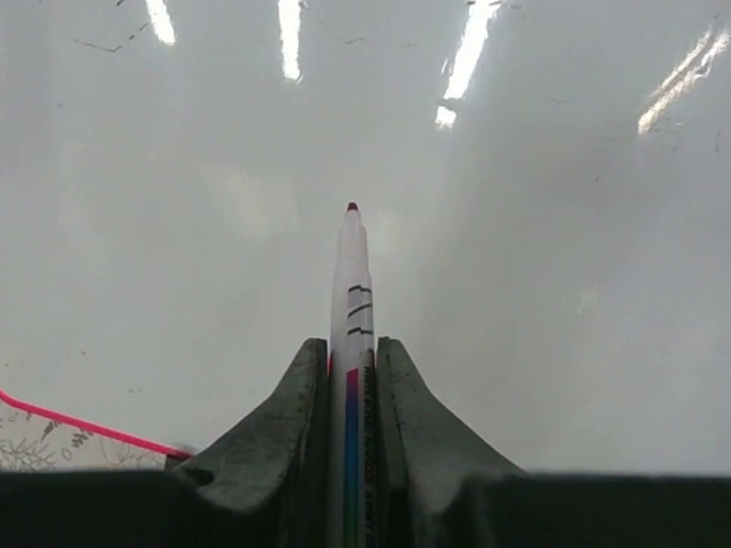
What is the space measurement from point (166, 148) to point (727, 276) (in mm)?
242

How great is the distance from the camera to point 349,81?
0.26m

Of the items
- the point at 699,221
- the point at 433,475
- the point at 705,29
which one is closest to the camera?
the point at 433,475

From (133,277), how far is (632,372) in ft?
0.79

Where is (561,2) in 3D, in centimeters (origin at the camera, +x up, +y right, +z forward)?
(9.6, 6.9, 23.2)

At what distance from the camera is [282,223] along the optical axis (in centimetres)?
29.9

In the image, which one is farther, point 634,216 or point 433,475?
point 634,216

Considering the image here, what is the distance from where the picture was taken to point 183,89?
28.2 centimetres

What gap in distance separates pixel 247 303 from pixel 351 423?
22.5 centimetres

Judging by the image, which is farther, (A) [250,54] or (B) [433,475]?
(A) [250,54]

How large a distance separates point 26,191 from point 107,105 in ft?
0.24

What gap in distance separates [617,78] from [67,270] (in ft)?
0.91

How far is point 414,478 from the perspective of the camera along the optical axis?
0.07 m

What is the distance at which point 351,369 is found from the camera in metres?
0.12

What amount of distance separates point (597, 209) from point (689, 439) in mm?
115

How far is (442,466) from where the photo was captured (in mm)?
78

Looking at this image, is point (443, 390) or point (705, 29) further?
point (443, 390)

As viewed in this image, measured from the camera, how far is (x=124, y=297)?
341 millimetres

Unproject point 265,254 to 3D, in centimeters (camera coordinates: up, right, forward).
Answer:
(0.9, -4.7, 30.8)

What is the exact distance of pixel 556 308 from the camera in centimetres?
28.2

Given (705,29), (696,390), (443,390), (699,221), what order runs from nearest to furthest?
(705,29)
(699,221)
(696,390)
(443,390)

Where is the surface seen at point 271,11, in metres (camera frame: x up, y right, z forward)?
(0.104, -0.037, 0.259)

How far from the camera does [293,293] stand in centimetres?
31.2
